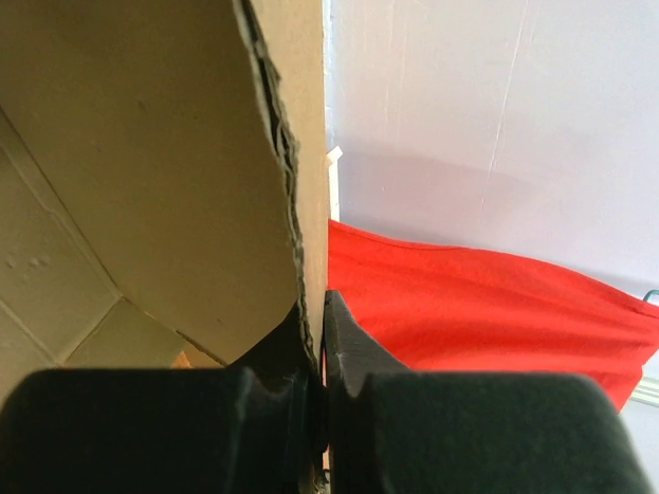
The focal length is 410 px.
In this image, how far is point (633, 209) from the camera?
532 millimetres

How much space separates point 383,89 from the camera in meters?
0.555

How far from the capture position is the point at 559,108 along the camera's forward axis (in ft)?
1.614

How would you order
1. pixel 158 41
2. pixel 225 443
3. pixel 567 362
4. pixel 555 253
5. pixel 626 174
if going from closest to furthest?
pixel 225 443, pixel 158 41, pixel 567 362, pixel 626 174, pixel 555 253

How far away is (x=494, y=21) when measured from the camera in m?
0.464

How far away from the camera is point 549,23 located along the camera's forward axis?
0.446m

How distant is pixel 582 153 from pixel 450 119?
0.168 metres

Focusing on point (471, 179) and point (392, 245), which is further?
point (471, 179)

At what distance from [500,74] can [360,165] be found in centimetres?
22.9

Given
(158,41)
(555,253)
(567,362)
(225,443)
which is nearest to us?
(225,443)

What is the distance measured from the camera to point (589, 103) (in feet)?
1.565

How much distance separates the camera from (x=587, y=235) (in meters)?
0.574

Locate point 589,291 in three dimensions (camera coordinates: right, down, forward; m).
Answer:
(0.260, 0.044, 0.412)

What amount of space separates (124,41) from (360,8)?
0.459 metres

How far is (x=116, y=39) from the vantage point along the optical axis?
0.406 ft

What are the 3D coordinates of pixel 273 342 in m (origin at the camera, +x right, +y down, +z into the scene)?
(-0.013, 0.022, 0.095)

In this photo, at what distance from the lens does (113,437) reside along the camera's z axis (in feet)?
0.100

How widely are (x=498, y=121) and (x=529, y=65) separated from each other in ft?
0.239

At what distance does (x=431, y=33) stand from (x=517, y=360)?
0.389 meters

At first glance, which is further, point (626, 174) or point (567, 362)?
point (626, 174)

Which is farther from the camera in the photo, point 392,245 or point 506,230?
point 506,230

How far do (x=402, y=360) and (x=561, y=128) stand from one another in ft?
1.125

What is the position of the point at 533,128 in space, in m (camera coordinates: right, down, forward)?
(0.257, -0.149, 0.516)
